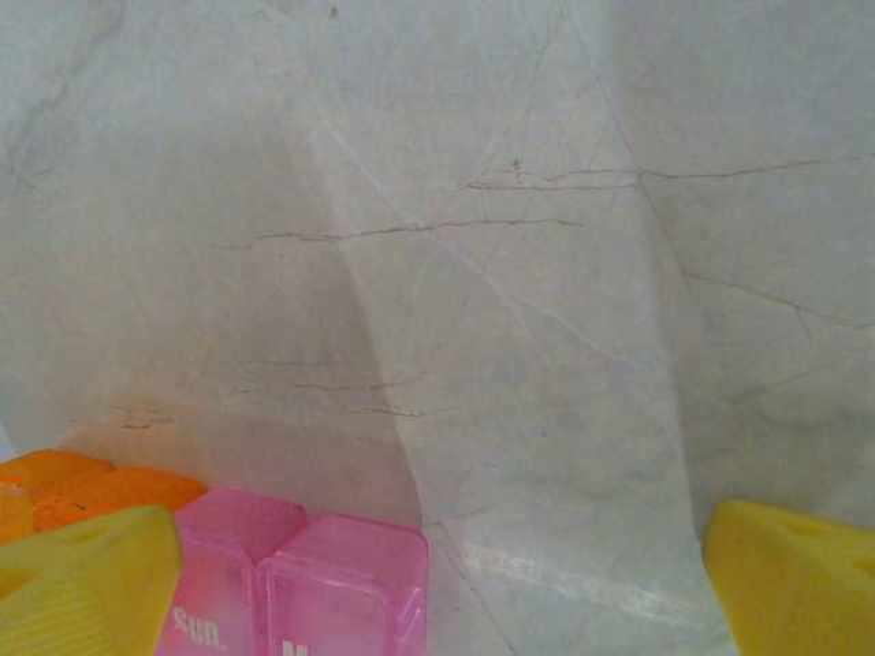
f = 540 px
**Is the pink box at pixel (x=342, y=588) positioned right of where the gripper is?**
no

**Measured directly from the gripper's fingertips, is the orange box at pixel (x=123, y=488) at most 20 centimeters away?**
yes

